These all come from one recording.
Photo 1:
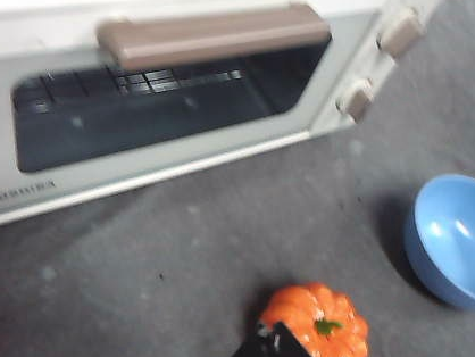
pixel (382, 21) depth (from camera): 39.9 centimeters
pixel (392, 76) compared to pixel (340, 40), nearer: pixel (340, 40)
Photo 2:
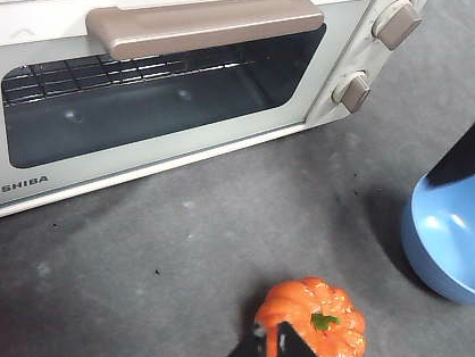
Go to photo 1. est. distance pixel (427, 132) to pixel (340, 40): 26.4 centimeters
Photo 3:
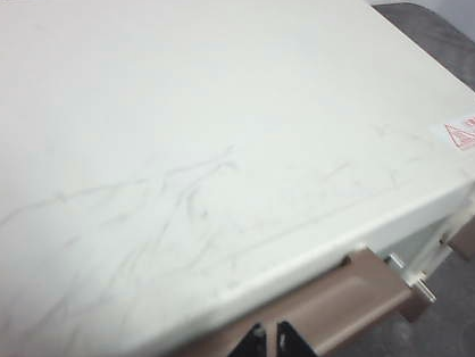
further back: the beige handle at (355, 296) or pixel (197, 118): pixel (197, 118)
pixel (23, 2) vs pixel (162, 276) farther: pixel (23, 2)
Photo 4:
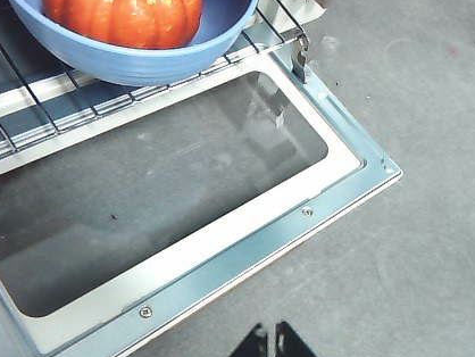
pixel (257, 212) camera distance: 32.8 centimeters
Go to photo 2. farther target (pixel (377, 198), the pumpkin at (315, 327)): pixel (377, 198)
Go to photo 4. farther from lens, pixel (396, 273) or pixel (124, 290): pixel (396, 273)
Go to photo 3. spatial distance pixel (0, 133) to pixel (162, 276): 7.8 centimeters
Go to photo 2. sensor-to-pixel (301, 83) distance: 43.8 centimeters
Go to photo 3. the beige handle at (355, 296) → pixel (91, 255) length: 9.5 centimeters
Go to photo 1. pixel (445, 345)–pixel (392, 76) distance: 34.9 centimeters
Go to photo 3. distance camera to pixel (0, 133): 18.5 centimeters
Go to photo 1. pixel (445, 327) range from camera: 44.8 centimeters
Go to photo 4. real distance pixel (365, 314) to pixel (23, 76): 27.6 centimeters
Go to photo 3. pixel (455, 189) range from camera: 23.8 centimeters
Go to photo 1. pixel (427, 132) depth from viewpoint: 60.6 centimeters
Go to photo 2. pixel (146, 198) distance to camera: 43.5 centimeters
